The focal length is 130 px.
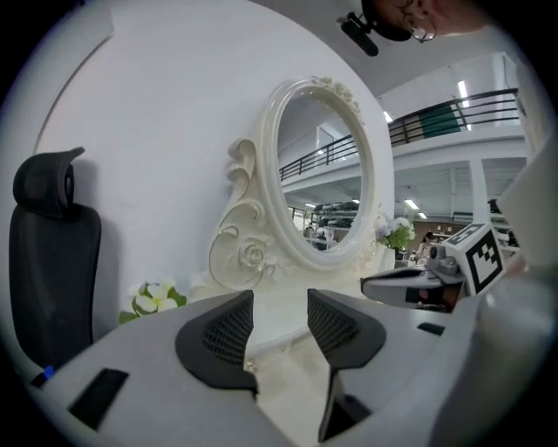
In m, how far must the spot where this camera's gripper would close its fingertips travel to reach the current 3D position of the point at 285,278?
0.221

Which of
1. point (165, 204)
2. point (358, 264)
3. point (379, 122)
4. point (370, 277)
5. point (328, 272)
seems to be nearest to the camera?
point (370, 277)

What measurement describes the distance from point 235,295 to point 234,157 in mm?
263

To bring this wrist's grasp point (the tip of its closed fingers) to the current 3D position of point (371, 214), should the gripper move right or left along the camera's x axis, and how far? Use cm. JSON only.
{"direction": "right", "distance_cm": 38.3}

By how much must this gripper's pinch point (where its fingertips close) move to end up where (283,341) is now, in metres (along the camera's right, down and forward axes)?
(-0.001, 0.123, 0.047)

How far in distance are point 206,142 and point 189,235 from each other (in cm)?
23.1

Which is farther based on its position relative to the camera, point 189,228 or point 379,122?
point 379,122

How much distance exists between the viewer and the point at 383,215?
0.550 m

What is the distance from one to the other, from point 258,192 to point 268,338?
0.258 metres

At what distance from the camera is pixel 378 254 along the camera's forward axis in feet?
1.784

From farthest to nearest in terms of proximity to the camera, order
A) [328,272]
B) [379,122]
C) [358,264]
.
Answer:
[379,122] > [358,264] > [328,272]

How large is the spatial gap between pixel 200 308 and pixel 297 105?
50.2 cm

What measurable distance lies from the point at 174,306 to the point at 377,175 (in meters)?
0.783

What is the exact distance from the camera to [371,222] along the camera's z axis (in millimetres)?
494

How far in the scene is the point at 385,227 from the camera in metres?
0.521

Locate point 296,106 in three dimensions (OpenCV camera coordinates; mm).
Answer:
(50, -354, 318)

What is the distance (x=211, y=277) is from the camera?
229 mm

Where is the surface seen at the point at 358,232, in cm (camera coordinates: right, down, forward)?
(31.5, 3.6, 47.5)

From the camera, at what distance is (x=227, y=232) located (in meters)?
0.241

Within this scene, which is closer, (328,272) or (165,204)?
(165,204)

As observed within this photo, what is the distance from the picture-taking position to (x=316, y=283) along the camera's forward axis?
1.200 ft

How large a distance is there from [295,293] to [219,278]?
0.192 metres

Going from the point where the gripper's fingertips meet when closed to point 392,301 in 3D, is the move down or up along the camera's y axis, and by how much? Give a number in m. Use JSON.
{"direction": "down", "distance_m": 0.045}

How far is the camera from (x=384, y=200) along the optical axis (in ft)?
1.933

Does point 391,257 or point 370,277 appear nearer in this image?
point 370,277

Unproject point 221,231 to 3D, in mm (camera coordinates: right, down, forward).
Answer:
(-110, 16, 236)

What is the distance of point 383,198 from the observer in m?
0.576
